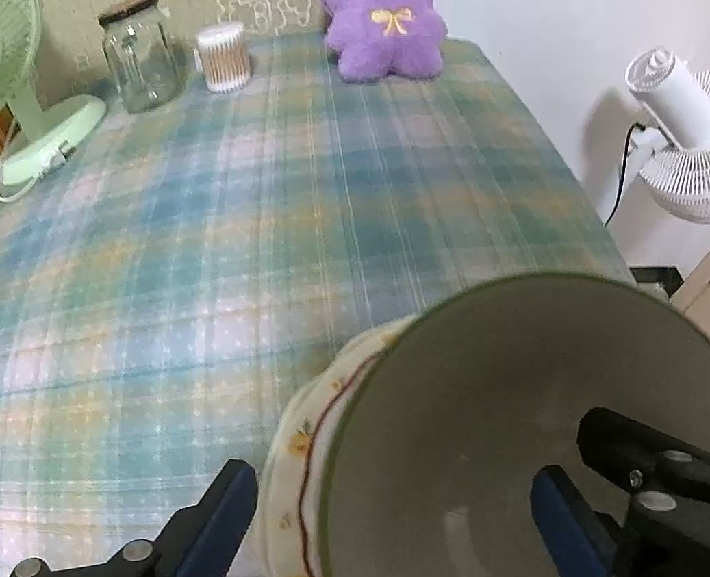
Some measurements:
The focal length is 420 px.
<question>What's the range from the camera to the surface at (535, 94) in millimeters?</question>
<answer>619 millimeters.</answer>
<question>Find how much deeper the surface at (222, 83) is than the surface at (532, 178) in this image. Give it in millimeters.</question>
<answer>98 millimeters.</answer>
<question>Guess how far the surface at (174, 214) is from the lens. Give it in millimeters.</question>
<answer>319 millimeters.</answer>
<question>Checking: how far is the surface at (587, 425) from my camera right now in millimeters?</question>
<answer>104 millimeters.</answer>
